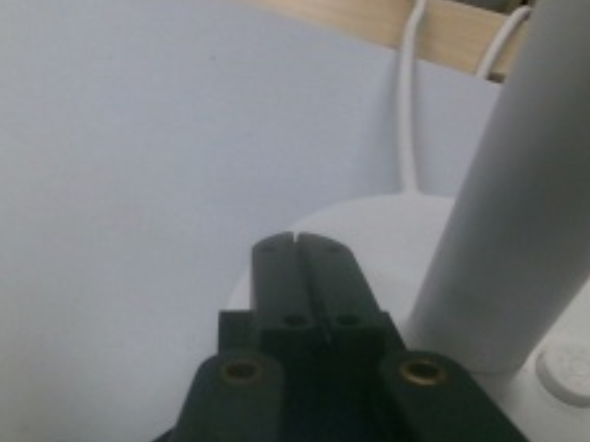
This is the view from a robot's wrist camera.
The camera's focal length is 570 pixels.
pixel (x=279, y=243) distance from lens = 4.8 inches
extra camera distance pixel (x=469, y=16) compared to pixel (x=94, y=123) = 4.3 inches
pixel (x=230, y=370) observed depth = 2.8 inches
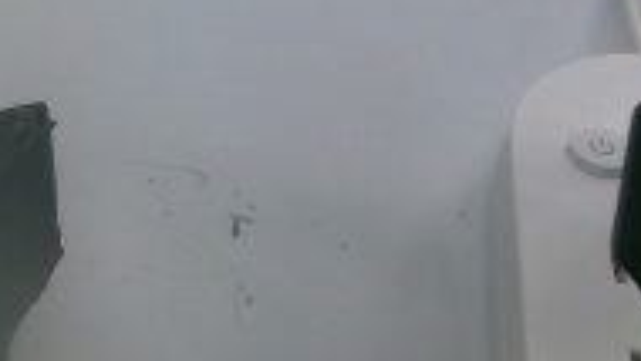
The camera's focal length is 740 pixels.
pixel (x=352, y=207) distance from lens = 8.3 inches
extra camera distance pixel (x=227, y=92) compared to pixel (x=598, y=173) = 2.5 inches
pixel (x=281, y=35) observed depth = 10.7 inches
